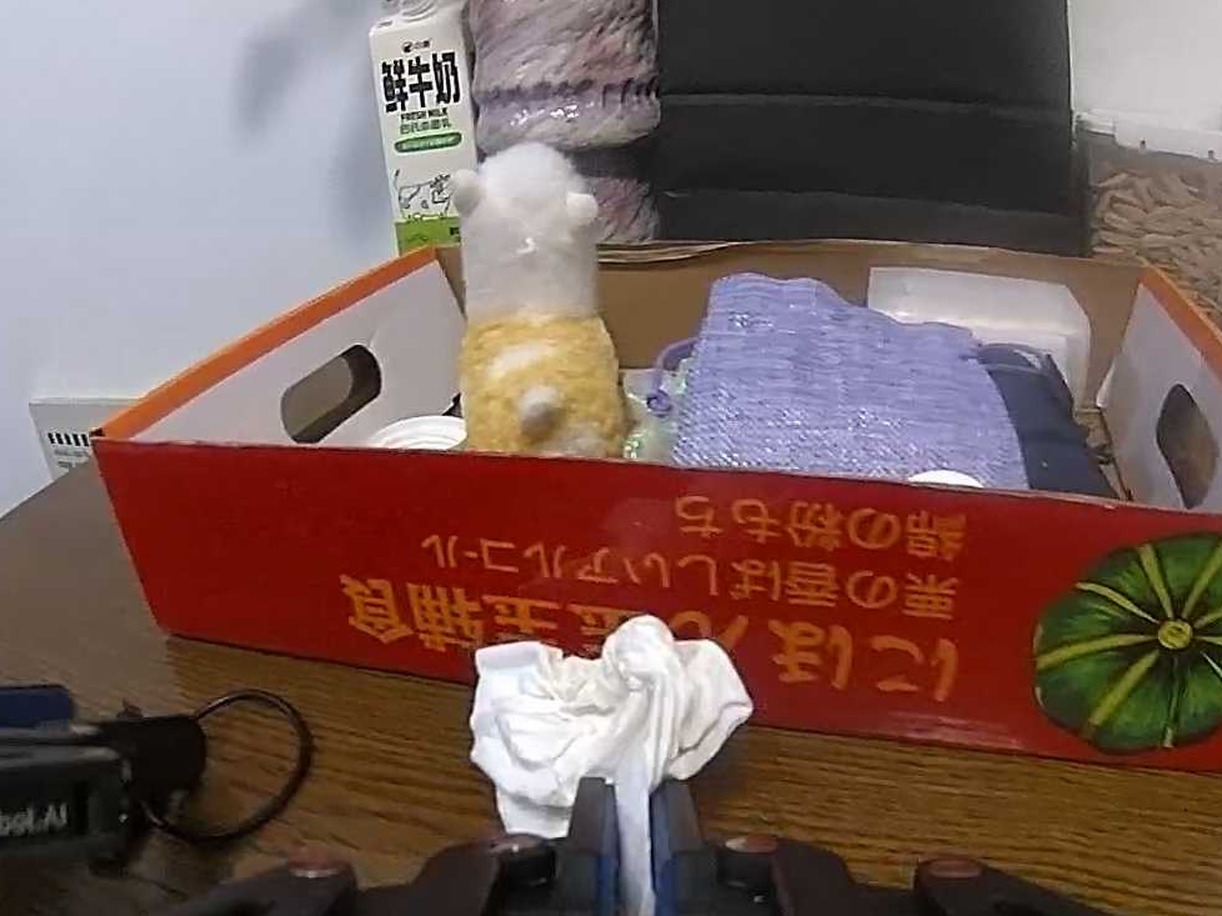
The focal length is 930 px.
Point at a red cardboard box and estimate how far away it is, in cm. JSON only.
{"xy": [1152, 627], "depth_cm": 17.4}
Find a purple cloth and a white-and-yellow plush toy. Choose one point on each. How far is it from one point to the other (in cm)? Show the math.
Purple cloth: at (805, 379), depth: about 26.1 cm
White-and-yellow plush toy: at (541, 379), depth: about 29.0 cm
Gap in the image plane: about 7.9 cm
Depth gap = 29.0 - 26.1 = 2.9 cm
Straight-line distance = sqrt(gap in the image plane^2 + depth gap^2) = sqrt(7.9^2 + 2.9^2) = 8.4 cm
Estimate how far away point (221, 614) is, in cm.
26.3
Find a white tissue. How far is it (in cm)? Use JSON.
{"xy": [645, 712], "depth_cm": 14.8}
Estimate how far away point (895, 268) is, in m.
0.358
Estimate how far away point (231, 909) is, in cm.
7.7
